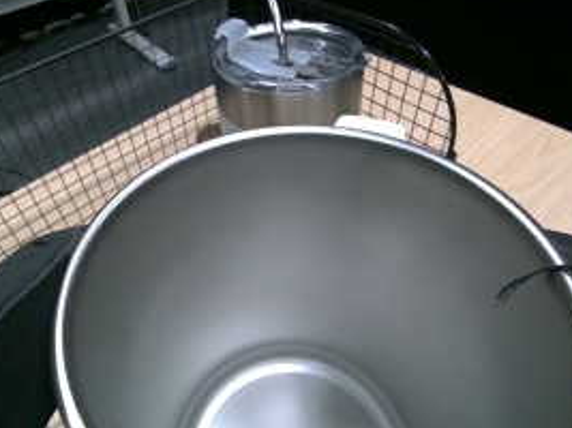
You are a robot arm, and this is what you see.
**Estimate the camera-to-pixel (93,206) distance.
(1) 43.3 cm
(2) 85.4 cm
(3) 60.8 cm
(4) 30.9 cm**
(1)

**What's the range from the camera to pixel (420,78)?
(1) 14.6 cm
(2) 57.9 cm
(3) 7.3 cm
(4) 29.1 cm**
(2)

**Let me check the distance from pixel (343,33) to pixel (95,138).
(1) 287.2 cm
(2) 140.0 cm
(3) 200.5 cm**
(2)

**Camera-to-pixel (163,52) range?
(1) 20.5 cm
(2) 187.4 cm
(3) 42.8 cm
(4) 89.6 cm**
(2)

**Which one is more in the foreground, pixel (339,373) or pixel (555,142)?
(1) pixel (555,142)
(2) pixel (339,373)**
(2)

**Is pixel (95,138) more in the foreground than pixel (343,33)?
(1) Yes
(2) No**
(2)

